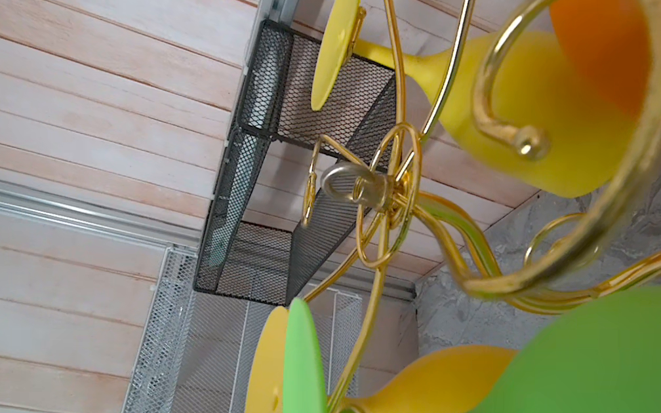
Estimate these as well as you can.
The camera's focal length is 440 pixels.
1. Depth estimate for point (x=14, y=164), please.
~62.2 cm
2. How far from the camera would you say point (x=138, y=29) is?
~44.3 cm
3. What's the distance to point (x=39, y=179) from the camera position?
~64.8 cm
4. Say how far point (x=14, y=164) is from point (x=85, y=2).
~32.0 cm
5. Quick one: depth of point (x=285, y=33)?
~36.8 cm
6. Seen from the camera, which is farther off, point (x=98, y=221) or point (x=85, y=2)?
Point (x=98, y=221)
